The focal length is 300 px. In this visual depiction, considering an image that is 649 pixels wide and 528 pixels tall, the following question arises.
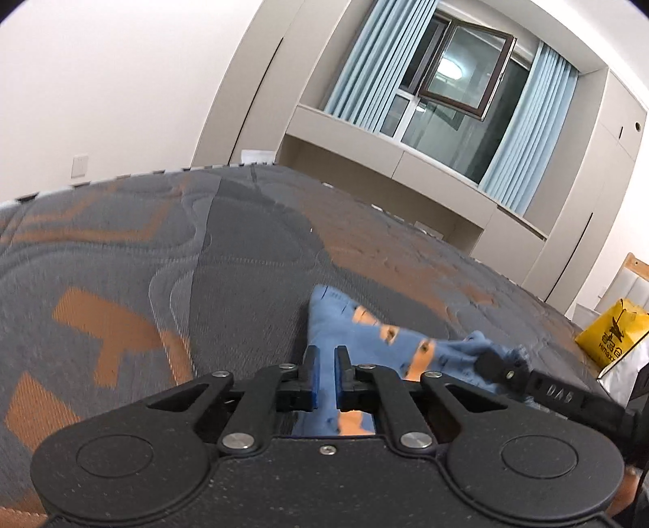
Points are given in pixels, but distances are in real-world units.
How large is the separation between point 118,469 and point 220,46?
201.4cm

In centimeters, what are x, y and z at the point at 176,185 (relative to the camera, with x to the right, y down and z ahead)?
(-28.8, -17.9, 50.1)

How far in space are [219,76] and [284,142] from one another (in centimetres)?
64.1

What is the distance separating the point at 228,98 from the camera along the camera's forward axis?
1.606 metres

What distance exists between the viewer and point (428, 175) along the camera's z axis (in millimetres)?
1660

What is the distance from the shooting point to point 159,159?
1460mm

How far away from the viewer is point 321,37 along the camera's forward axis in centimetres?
140.4

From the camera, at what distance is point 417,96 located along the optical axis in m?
2.035

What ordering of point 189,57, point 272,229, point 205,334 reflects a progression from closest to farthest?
point 205,334 → point 272,229 → point 189,57

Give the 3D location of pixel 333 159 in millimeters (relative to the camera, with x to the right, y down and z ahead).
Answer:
(29, -847, 2020)

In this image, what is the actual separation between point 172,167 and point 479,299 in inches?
70.89

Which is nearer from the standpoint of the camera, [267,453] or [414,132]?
[267,453]

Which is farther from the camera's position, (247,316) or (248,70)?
(248,70)

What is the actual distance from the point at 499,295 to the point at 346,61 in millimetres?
1953

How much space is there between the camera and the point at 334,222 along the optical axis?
0.734 m

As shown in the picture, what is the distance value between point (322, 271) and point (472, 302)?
1.370 feet

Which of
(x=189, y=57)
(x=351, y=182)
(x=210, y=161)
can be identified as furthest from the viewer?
(x=351, y=182)

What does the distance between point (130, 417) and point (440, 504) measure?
75mm

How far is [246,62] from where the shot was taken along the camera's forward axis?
4.928ft

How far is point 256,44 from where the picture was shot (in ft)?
4.750

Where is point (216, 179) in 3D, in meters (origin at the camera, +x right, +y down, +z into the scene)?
(-0.260, -0.233, 0.641)

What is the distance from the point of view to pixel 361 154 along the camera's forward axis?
1.670m

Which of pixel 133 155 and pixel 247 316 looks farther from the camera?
pixel 133 155
